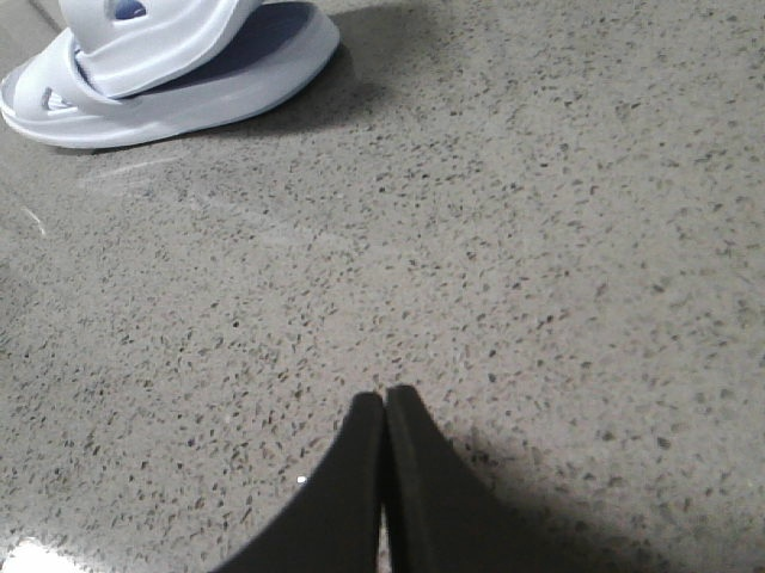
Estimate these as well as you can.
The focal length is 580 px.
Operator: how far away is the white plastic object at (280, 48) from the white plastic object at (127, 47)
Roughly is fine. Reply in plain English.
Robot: The white plastic object at (127, 47) and the white plastic object at (280, 48) sit about 67 mm from each other.
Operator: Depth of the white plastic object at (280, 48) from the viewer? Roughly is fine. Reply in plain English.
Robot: The distance from the camera to the white plastic object at (280, 48) is 267 mm.
